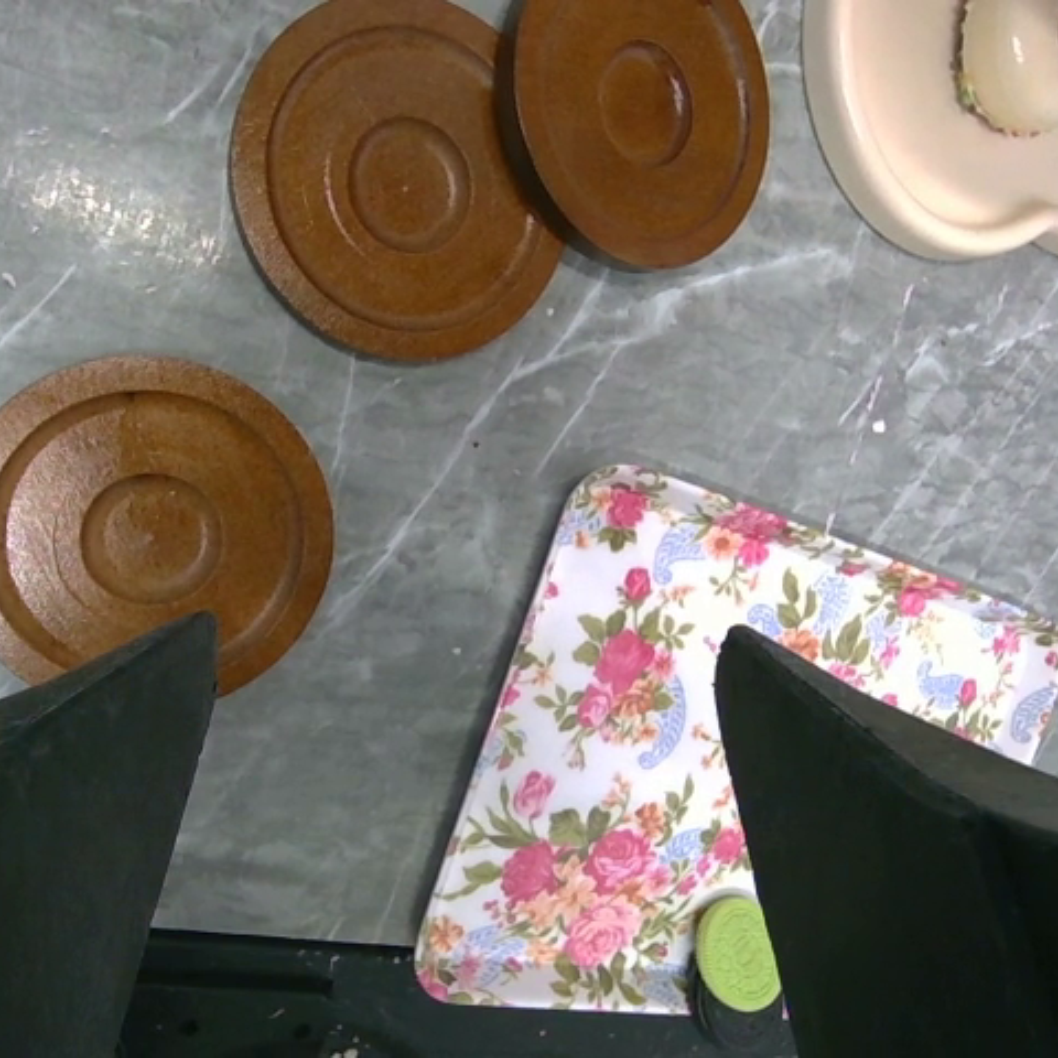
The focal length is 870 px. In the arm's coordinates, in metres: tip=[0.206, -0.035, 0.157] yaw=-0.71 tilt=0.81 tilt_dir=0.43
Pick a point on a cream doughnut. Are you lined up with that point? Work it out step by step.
Cream doughnut: pixel (1037, 56)
Spot straight below the gripper: (306, 524)
Error right in the image ≈ 0.278 m
Error up in the image ≈ 0.173 m
Image right, in the arm's axes = (cos(yaw), sin(yaw)) = (cos(-0.71), sin(-0.71)) = (0.758, -0.652)
Image up, in the arm's axes = (-sin(yaw), cos(yaw)) = (0.652, 0.758)
Move = error right × image right + error up × image up = 0.278 × (0.758, -0.652) + 0.173 × (0.652, 0.758) = (0.324, -0.050) m
Target = tip + move = (0.206, -0.035) + (0.324, -0.050) = (0.530, -0.085) m
Length of the move = √(0.324² + (-0.050)²) = 0.328 m
Lined up (within 0.02 m)? 0.328 ≥ 0.02, so no
